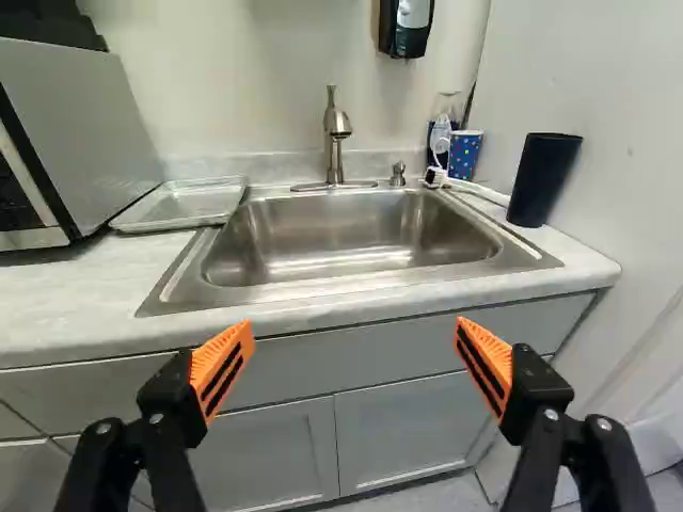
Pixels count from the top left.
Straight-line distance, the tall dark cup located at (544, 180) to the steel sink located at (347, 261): 50.9 centimetres.
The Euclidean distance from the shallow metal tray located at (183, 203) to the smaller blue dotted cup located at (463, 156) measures 77.8 centimetres.
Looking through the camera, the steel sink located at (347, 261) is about 78.3 centimetres away.
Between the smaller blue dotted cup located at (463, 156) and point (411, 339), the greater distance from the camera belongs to the smaller blue dotted cup located at (463, 156).
